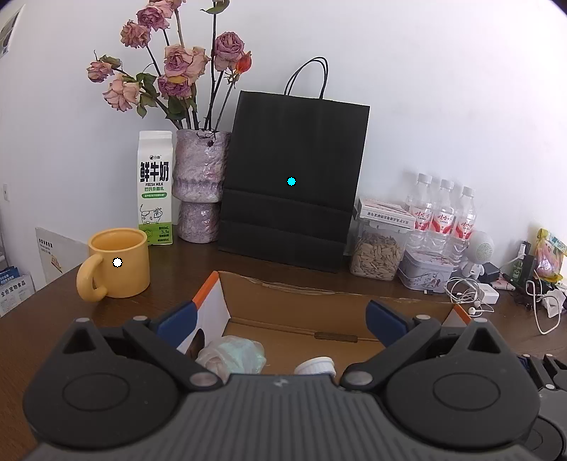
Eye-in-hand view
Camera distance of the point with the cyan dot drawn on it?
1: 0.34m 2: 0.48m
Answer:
2: 0.48m
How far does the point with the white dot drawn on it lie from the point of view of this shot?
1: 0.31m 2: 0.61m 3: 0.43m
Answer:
1: 0.31m
